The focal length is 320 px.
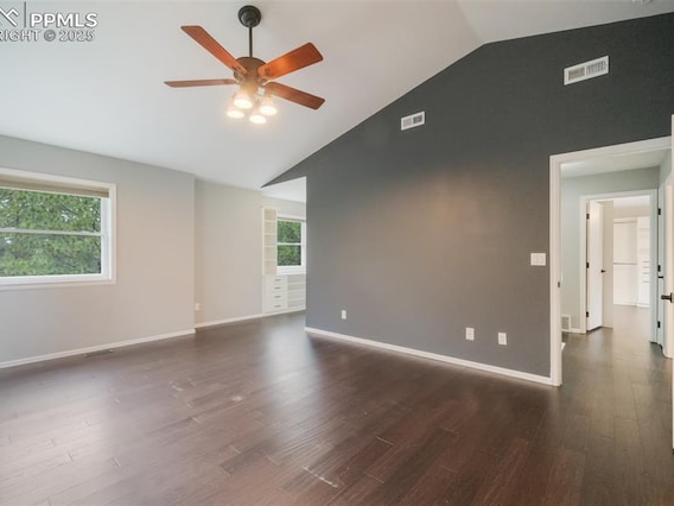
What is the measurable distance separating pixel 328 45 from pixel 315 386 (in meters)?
3.39

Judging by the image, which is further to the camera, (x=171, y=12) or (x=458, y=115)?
(x=458, y=115)

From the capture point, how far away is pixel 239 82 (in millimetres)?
2352

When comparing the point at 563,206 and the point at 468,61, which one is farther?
the point at 563,206

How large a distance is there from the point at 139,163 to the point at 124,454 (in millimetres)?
3998

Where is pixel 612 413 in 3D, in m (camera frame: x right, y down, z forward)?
(2.20, 1.29, 2.60)

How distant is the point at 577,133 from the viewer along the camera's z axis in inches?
120

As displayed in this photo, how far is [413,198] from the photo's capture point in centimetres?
415

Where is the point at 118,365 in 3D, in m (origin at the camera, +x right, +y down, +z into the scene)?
(-2.57, 1.32, 3.66)

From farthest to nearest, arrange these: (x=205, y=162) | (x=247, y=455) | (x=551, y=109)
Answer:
1. (x=205, y=162)
2. (x=551, y=109)
3. (x=247, y=455)

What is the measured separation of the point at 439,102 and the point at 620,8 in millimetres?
1661

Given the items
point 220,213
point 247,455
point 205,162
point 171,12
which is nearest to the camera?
point 247,455

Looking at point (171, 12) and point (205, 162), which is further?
point (205, 162)

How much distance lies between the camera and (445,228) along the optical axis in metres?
3.87

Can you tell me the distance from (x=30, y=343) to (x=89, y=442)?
249 cm

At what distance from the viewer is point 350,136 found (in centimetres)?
481

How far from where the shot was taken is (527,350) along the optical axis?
3.32m

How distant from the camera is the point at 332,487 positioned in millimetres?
1756

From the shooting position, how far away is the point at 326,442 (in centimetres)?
217

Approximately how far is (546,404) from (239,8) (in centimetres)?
421

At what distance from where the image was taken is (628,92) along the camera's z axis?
9.23ft

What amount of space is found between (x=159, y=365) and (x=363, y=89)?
4.16 meters

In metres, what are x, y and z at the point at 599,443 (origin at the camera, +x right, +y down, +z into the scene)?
(1.77, 1.28, 2.19)
